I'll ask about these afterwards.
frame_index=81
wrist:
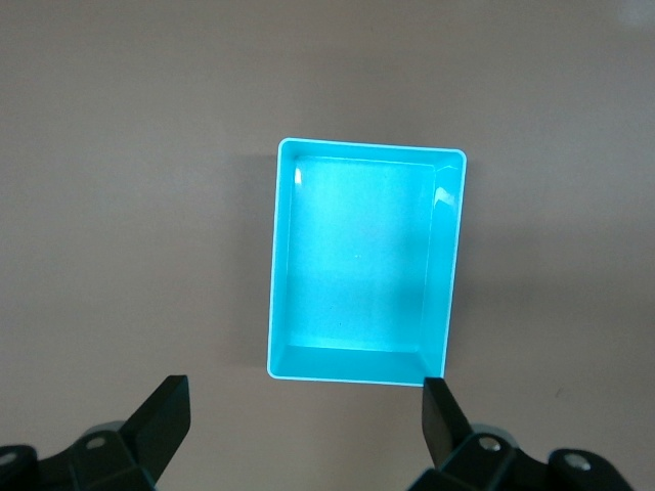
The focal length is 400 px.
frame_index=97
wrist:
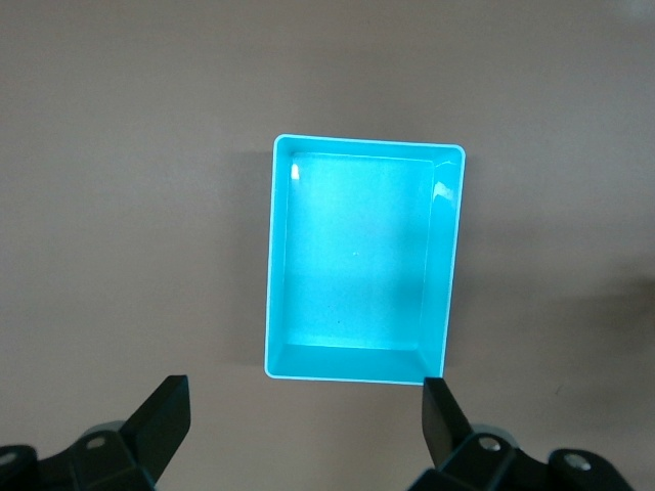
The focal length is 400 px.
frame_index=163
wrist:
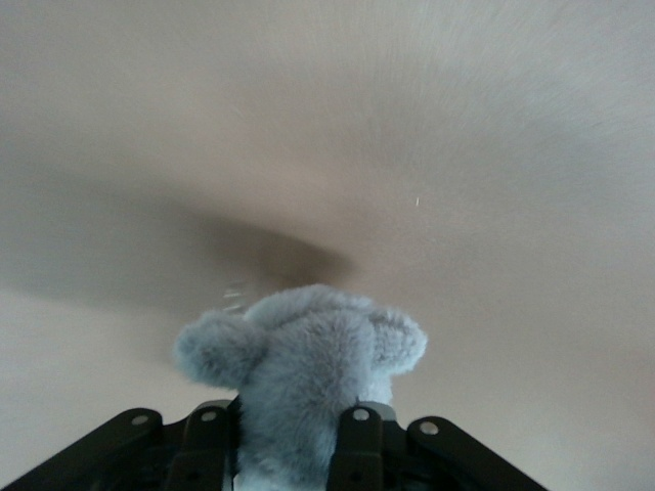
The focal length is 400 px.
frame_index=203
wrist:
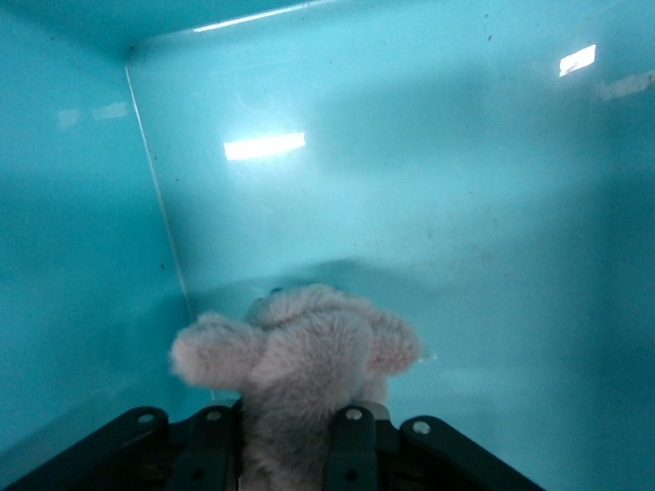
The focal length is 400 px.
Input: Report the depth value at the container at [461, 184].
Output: About 15.7cm.
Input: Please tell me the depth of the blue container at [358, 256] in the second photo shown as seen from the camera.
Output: About 61.7cm.
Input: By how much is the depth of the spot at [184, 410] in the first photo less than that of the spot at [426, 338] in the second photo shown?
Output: 45.3cm.
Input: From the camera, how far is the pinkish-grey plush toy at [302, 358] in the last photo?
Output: About 11.9cm.
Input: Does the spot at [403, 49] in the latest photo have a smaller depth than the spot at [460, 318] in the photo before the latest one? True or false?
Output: True.
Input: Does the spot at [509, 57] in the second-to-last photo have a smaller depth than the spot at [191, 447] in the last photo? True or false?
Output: False.
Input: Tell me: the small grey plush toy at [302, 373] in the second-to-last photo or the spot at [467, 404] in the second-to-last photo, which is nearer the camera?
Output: The small grey plush toy at [302, 373] in the second-to-last photo.
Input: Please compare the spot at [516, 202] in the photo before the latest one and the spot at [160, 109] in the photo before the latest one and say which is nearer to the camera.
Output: The spot at [160, 109] in the photo before the latest one.
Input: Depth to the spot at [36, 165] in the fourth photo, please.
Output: About 11.9cm.
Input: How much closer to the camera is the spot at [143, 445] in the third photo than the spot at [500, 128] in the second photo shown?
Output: 49.3cm.
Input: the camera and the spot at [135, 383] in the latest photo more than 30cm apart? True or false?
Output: False.
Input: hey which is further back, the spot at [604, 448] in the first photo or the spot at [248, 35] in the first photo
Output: The spot at [604, 448] in the first photo.
